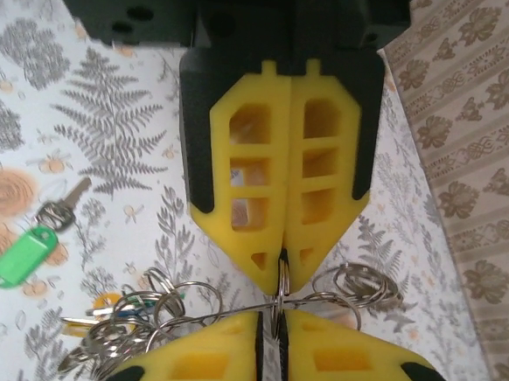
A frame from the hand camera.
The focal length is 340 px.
Input: Would the bare metal key at pixel [55, 215] survive a crop that discards everything to the right of the gripper?
(A) yes (B) no
Output: (A)
Input: If you stood where the camera is, facing the same way, which way, left or right, would you turn your head to look straight at the bare metal key at pixel [55, 215]?
(A) left (B) right
Output: (A)
